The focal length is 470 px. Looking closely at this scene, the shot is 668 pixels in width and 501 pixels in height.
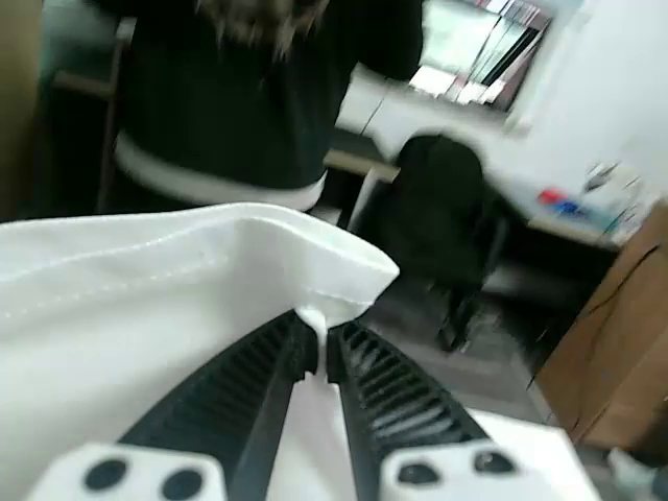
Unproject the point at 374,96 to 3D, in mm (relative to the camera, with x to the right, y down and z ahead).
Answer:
(125, -661, 2017)

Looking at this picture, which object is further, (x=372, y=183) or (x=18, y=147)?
(x=372, y=183)

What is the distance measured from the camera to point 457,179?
1962mm

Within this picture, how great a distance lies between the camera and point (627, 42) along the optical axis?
6.037ft

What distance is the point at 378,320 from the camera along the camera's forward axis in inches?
81.88

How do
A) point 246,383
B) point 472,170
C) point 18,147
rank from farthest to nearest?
point 472,170 → point 18,147 → point 246,383

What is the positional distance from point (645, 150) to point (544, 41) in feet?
2.15

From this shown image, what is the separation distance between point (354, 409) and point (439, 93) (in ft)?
6.76

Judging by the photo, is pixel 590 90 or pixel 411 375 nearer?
pixel 411 375

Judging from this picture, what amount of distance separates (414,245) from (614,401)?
90.1 cm

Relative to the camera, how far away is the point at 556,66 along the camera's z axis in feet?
6.24

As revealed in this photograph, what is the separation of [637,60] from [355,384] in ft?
7.38

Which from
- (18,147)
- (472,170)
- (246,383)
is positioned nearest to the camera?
(246,383)

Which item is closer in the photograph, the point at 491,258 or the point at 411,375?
the point at 411,375

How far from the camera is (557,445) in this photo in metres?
0.62

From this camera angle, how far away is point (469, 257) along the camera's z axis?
193.7 centimetres

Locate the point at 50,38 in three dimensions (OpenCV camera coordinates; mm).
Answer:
(-1080, -781, 1723)

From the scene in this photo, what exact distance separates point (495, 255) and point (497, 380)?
0.52 metres

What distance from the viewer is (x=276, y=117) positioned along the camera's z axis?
696 millimetres

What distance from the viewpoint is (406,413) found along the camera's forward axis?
9.3 centimetres

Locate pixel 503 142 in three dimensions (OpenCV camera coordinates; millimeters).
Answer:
(691, -473, 2057)

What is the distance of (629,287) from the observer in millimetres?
1655

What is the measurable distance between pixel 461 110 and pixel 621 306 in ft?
3.25
